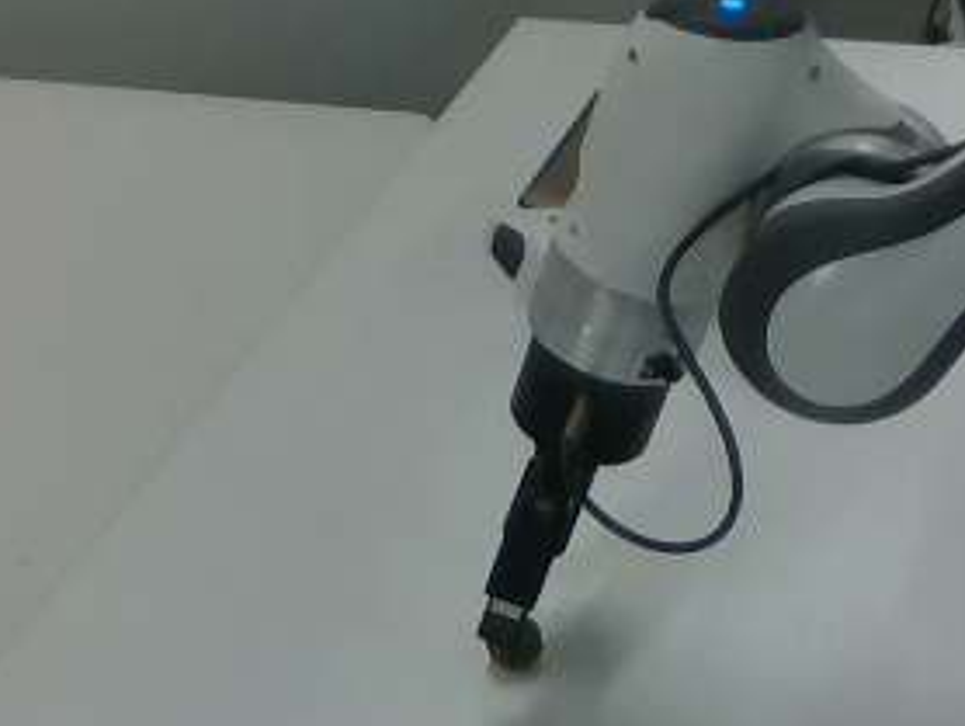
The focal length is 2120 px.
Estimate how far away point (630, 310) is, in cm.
98.7
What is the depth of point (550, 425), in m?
1.043
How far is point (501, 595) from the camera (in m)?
1.062
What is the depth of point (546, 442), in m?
1.049
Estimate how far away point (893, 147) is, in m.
0.935
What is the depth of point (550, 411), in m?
1.040
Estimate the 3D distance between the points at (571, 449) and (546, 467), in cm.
1.7
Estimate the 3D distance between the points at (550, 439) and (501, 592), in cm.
8.0
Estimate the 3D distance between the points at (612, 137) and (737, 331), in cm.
11.3
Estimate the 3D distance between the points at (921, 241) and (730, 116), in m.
0.115
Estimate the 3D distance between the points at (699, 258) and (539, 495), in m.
0.145
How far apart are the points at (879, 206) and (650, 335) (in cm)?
15.1
